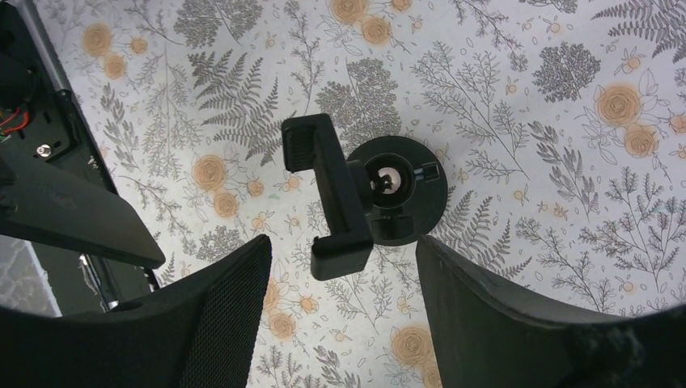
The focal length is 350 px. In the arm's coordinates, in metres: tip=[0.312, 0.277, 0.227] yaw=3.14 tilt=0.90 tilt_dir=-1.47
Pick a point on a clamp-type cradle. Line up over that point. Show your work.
Clamp-type cradle: pixel (328, 190)
Spot straight below the gripper: (344, 240)
Gap right in the image ≈ -0.007 m
Gap up in the image ≈ 0.022 m
Image right, in the arm's axes = (cos(yaw), sin(yaw)) = (cos(3.14), sin(3.14)) = (-1.000, 0.002)
Image up, in the arm's axes = (-sin(yaw), cos(yaw)) = (-0.002, -1.000)
Move = gap right * image right + gap up * image up = -0.007 * (-1.000, 0.002) + 0.022 * (-0.002, -1.000) = (0.007, -0.022) m
New position = tip + move = (0.312, 0.277) + (0.007, -0.022) = (0.319, 0.255) m
Distance to move = sqrt(0.007^2 + (-0.022)^2) = 0.023 m
Lined up already (within 0.02 m)? 0.023 >= 0.02, so no
